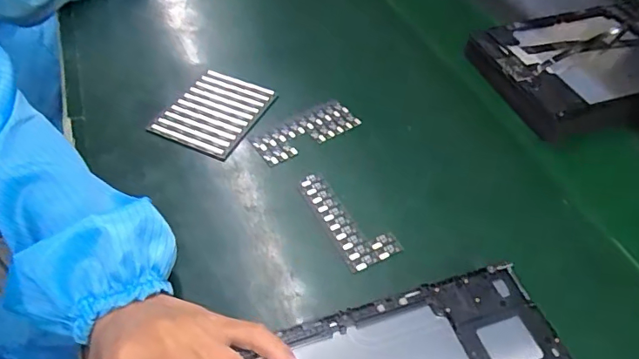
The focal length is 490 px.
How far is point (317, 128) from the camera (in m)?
0.458
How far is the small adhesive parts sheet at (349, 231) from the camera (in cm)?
39.4
